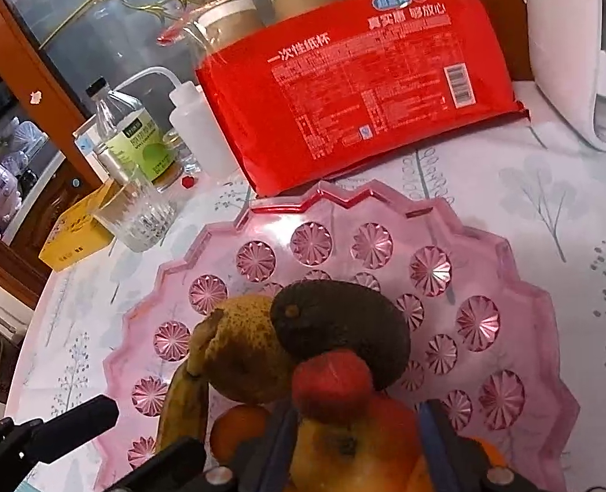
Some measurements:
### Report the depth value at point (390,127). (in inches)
11.8 in.

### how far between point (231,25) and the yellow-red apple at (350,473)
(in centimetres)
Close to 34.1 cm.

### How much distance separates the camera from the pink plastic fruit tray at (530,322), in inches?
The camera is 5.2 in from the pink plastic fruit tray at (530,322).

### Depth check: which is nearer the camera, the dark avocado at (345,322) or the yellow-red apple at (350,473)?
the yellow-red apple

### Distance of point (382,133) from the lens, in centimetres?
30.2 cm or so.

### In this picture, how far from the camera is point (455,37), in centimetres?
About 26.1 cm from the camera.

